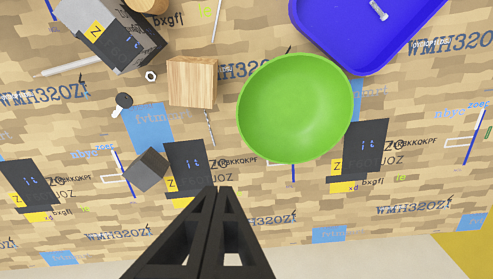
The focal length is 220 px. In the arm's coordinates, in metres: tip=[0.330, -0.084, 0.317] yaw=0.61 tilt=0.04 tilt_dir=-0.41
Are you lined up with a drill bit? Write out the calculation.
Drill bit: pixel (210, 128)
Where the gripper would land: (238, 70)
Offset right in the picture ≈ -0.046 m
Offset up in the picture ≈ -0.086 m
Picture right, in the arm's axes = (cos(yaw), sin(yaw)) = (cos(0.61), sin(0.61)) = (0.820, 0.573)
Picture up, in the arm's axes = (-sin(yaw), cos(yaw)) = (-0.573, 0.820)
Move = offset right × picture right + offset up × picture up = -0.046 × (0.820, 0.573) + (-0.086) × (-0.573, 0.820) = (0.012, -0.097) m
New position = tip + move = (0.330, -0.084) + (0.012, -0.097) = (0.342, -0.181) m
Distance to move = √(0.012² + (-0.097)²) = 0.098 m
Lined up (within 0.02 m)? 0.098 ≥ 0.02, so no
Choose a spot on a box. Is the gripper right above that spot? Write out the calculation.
Box: pixel (112, 32)
Where the gripper would land: (238, 70)
Offset right in the picture ≈ -0.119 m
Offset up in the picture ≈ 0.049 m
Picture right, in the arm's axes = (cos(yaw), sin(yaw)) = (cos(0.61), sin(0.61)) = (0.820, 0.573)
Picture up, in the arm's axes = (-sin(yaw), cos(yaw)) = (-0.573, 0.820)
Move = offset right × picture right + offset up × picture up = -0.119 × (0.820, 0.573) + 0.049 × (-0.573, 0.820) = (-0.126, -0.028) m
New position = tip + move = (0.330, -0.084) + (-0.126, -0.028) = (0.204, -0.112) m
Distance to move = √((-0.126)² + (-0.028)²) = 0.129 m
Lined up (within 0.02 m)? 0.129 ≥ 0.02, so no
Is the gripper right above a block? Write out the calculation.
Block: pixel (146, 170)
Where the gripper would land: (238, 70)
Offset right in the picture ≈ -0.138 m
Offset up in the picture ≈ -0.136 m
Picture right, in the arm's axes = (cos(yaw), sin(yaw)) = (cos(0.61), sin(0.61)) = (0.820, 0.573)
Picture up, in the arm's axes = (-sin(yaw), cos(yaw)) = (-0.573, 0.820)
Move = offset right × picture right + offset up × picture up = -0.138 × (0.820, 0.573) + (-0.136) × (-0.573, 0.820) = (-0.035, -0.191) m
New position = tip + move = (0.330, -0.084) + (-0.035, -0.191) = (0.295, -0.275) m
Distance to move = √((-0.035)² + (-0.191)²) = 0.194 m
Lined up (within 0.02 m)? 0.194 ≥ 0.02, so no
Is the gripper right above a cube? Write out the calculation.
Cube: pixel (192, 81)
Where the gripper would land: (238, 70)
Offset right in the picture ≈ -0.054 m
Offset up in the picture ≈ -0.004 m
Picture right, in the arm's axes = (cos(yaw), sin(yaw)) = (cos(0.61), sin(0.61)) = (0.820, 0.573)
Picture up, in the arm's axes = (-sin(yaw), cos(yaw)) = (-0.573, 0.820)
Move = offset right × picture right + offset up × picture up = -0.054 × (0.820, 0.573) + (-0.004) × (-0.573, 0.820) = (-0.042, -0.034) m
New position = tip + move = (0.330, -0.084) + (-0.042, -0.034) = (0.288, -0.118) m
Distance to move = √((-0.042)² + (-0.034)²) = 0.054 m
Lined up (within 0.02 m)? 0.054 ≥ 0.02, so no
